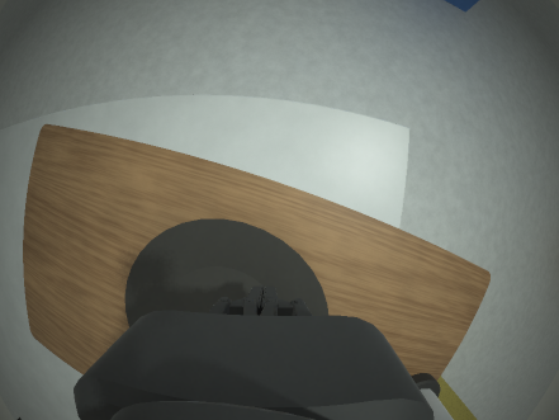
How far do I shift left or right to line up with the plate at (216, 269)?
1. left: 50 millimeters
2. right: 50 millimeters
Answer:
1.
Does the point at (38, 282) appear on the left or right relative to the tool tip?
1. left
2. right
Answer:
1.
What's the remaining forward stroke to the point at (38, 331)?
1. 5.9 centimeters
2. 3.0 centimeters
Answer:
1.
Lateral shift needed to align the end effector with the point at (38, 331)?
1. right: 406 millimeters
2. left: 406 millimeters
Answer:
2.
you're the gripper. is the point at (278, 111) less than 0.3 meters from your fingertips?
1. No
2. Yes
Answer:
2.
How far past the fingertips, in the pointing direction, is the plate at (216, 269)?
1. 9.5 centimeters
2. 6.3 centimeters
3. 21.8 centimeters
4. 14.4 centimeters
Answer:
2.
